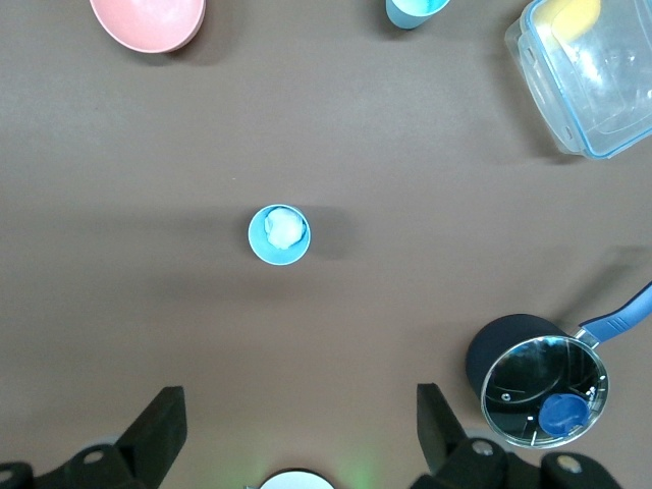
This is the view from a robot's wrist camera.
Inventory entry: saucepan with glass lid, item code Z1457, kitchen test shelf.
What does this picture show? A robot's open black gripper is over a grey-brown surface with a blue-handled pot, two blue cups, a pink bowl and a clear plastic container.
Quick one: the surface at (148, 188) or the surface at (632, 113), which is farther out from the camera? Answer in a sentence. Ranking the surface at (632, 113) and the surface at (148, 188) by depth, the farther comes out as the surface at (148, 188).
How far away from the viewer does the surface at (97, 400) sit? Answer in a sentence. The z-distance from the camera to the surface at (97, 400) is 640mm.
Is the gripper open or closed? It is open.
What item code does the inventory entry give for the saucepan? The item code given for the saucepan is Z1457.
Determine whether the surface at (553, 170) or the surface at (172, 409) is closer to the camera. Answer in a sentence. Out of the surface at (553, 170) and the surface at (172, 409), closest to the camera is the surface at (172, 409).
Estimate the true distance between the surface at (148, 188) and the pale cup near (280, 234). Answer in a sentence. The real-world distance between the surface at (148, 188) and the pale cup near (280, 234) is approximately 200mm.
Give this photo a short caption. Kitchen items beneath a robot gripper
